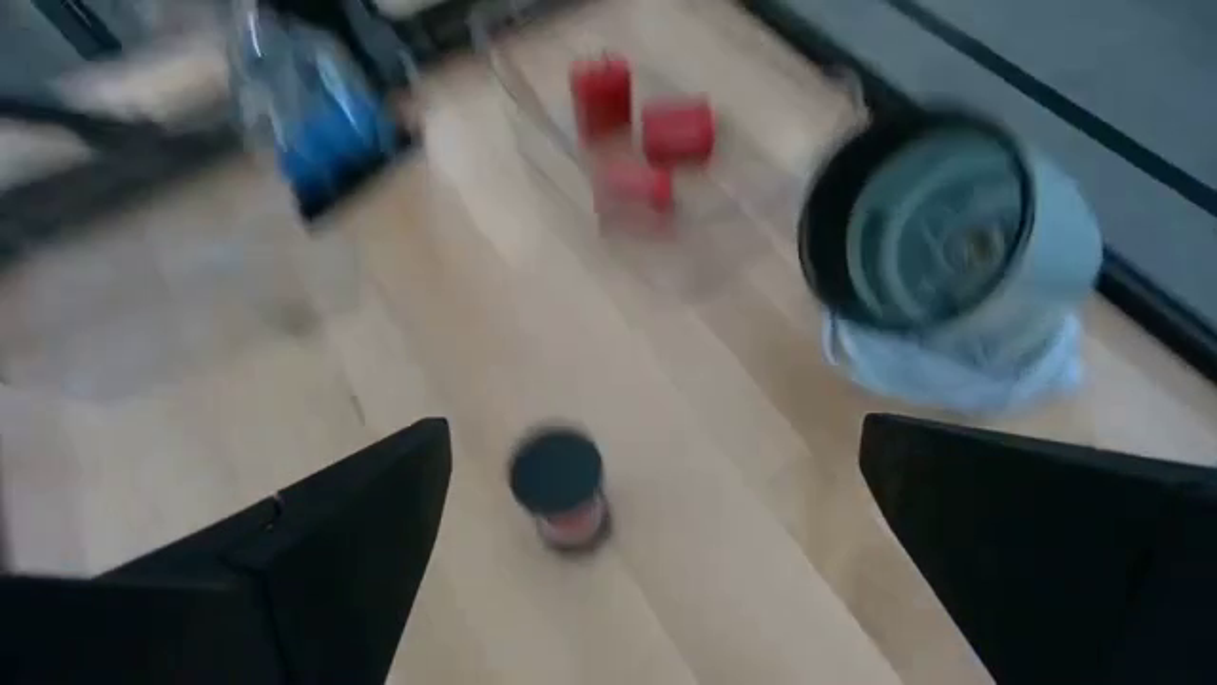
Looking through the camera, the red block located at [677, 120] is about 49.6 cm away.
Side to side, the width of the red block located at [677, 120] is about 5.7 cm.
